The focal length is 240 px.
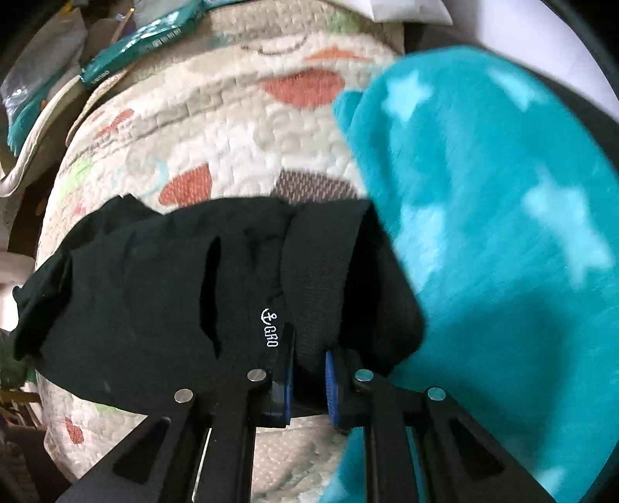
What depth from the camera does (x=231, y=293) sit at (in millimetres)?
154

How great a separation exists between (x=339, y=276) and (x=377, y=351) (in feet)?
0.186

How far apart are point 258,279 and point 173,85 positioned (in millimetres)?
377

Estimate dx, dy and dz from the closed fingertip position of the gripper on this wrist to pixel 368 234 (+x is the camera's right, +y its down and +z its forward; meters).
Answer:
(0.040, -0.058, 0.023)

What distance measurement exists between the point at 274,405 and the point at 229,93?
0.322 meters

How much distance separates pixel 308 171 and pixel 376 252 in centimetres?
10.1

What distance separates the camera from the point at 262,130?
218 mm

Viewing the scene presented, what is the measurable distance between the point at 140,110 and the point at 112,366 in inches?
14.59

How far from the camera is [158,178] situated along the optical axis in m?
0.217

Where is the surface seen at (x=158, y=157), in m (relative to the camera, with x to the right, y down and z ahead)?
(-0.178, -0.132, 0.225)

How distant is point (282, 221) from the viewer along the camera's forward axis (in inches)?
6.38

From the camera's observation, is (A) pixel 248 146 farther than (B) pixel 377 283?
Yes

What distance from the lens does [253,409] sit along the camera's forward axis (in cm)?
6.4

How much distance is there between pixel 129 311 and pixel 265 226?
13.6 centimetres

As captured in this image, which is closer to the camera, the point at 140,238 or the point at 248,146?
the point at 140,238

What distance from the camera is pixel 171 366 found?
0.490 feet

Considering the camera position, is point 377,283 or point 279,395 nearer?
point 279,395

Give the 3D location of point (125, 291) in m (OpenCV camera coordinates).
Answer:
(-0.154, 0.021, 0.159)

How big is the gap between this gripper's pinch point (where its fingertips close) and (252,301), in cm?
4.3

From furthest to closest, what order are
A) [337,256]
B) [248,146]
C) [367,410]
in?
[248,146] > [337,256] > [367,410]

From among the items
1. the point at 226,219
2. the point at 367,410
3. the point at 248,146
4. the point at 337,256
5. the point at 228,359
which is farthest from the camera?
the point at 248,146

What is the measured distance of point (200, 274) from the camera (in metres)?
0.152

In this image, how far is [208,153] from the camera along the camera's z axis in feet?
0.720

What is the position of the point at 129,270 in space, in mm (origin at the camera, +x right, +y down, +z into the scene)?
(-149, 3, 160)

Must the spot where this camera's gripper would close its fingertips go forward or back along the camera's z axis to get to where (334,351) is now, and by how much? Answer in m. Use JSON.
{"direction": "back", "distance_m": 0.035}

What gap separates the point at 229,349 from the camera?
0.484 feet

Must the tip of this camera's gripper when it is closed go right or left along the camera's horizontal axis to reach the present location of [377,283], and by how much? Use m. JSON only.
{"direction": "right", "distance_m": 0.043}
